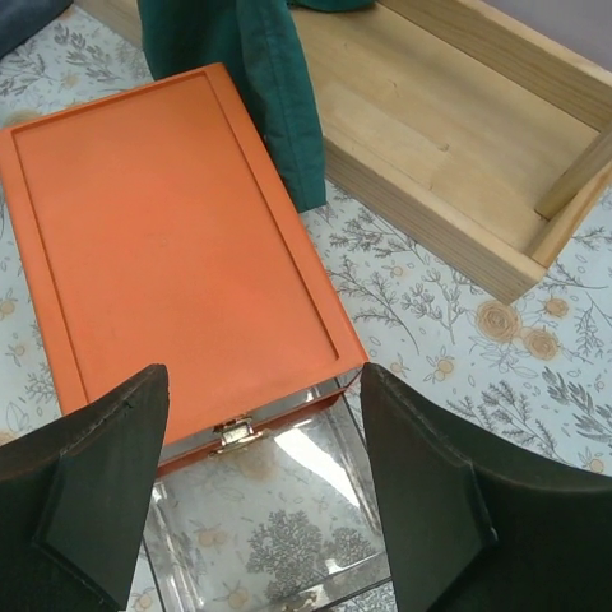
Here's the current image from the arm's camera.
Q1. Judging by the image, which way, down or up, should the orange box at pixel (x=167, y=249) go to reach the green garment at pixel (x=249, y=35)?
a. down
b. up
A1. b.

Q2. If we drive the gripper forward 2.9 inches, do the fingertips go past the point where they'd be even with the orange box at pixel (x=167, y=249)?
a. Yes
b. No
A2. b.

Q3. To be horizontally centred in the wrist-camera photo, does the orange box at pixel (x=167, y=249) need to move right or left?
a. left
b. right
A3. b.

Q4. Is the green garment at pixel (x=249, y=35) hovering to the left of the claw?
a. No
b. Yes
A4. b.

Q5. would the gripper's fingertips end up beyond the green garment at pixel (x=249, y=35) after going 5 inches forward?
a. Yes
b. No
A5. b.

